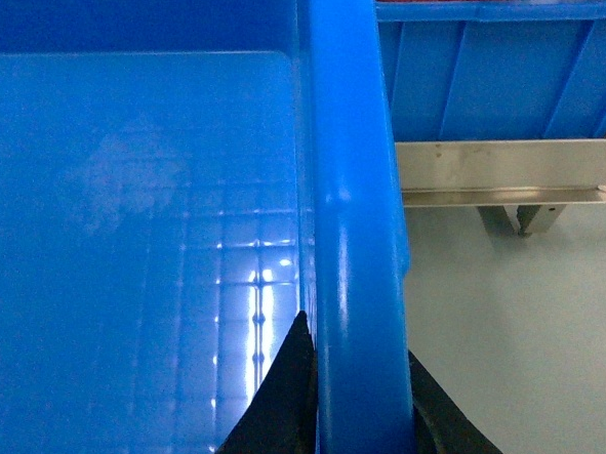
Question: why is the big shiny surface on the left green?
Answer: it's not green, it's blue

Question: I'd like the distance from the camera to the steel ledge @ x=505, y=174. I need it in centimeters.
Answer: 52.7

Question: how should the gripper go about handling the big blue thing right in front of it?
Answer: go slowly and close gently around its raised edge, since that part is already right up between the black tips.

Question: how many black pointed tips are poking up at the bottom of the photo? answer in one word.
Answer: two

